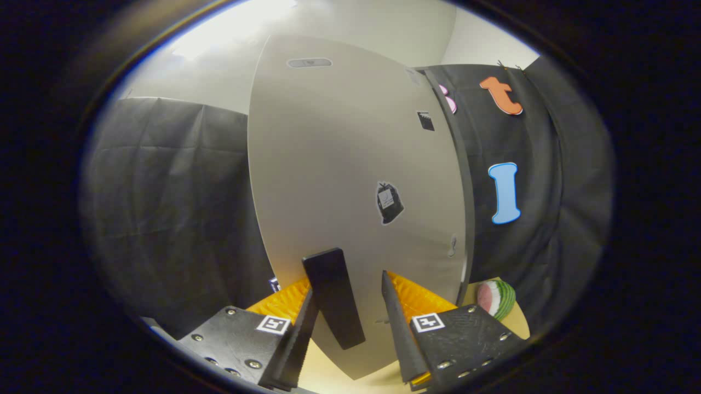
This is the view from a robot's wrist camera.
**Question:** depth from camera for the spot at column 291, row 313
[inches] Round it.
**Answer:** 3 in

**Question:** depth from camera for the spot at column 495, row 215
[inches] Round it.
**Answer:** 23 in

**Question:** depth from camera for the spot at column 477, row 94
[inches] Round it.
**Answer:** 20 in

**Question:** depth from camera for the spot at column 245, row 245
[inches] Round it.
**Answer:** 30 in

**Question:** depth from camera for the spot at column 478, row 151
[inches] Round it.
**Answer:** 23 in

**Question:** depth from camera for the spot at column 220, row 133
[inches] Round it.
**Answer:** 26 in

**Question:** What's the distance from my viewpoint to the spot at column 243, row 218 in inches? Round it.
**Answer:** 31 in

